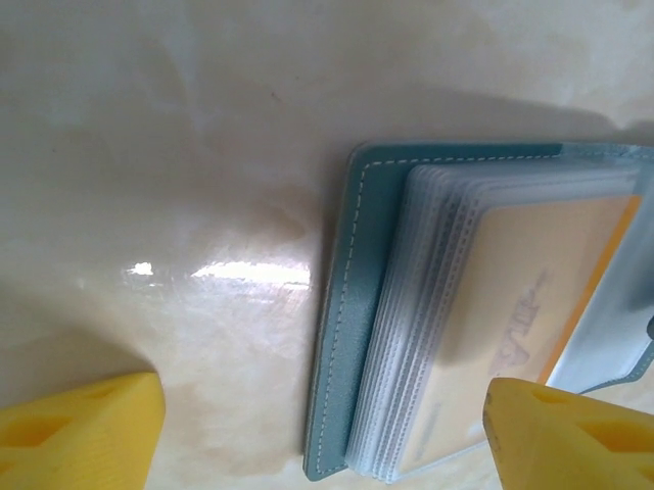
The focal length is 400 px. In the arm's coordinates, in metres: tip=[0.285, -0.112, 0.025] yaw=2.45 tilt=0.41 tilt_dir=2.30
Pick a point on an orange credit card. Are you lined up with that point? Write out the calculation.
Orange credit card: pixel (531, 297)
Where the gripper would land: (303, 357)
Error right in the picture ≈ 0.053 m
Error up in the picture ≈ 0.018 m
Picture right, in the arm's axes = (cos(yaw), sin(yaw)) = (cos(2.45), sin(2.45)) = (-0.770, 0.638)
Picture up, in the arm's axes = (-sin(yaw), cos(yaw)) = (-0.638, -0.770)
Move = error right × picture right + error up × picture up = 0.053 × (-0.770, 0.638) + 0.018 × (-0.638, -0.770) = (-0.052, 0.020) m
Target = tip + move = (0.285, -0.112) + (-0.052, 0.020) = (0.233, -0.092) m
Distance to move = √((-0.052)² + 0.020²) = 0.056 m
Lined up (within 0.02 m)? 0.056 ≥ 0.02, so no
